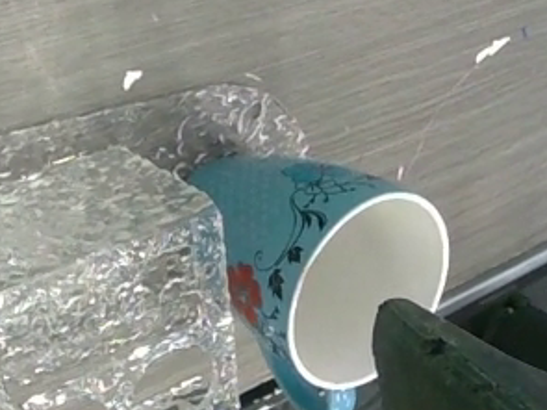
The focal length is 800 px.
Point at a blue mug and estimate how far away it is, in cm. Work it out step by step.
Position in the image: (303, 205)
Opposite edges: (234, 306), (445, 233)
Span in pixels = √((445 − 234)² + (306 − 233)²) = 223 px
Actual span ≈ 8.9 cm
Distance = focal length × actual span / span in pixels = 800 × 8.9 / 223 = 31.9 cm
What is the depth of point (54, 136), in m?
0.337
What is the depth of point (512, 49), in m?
0.469
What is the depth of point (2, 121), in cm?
32.4
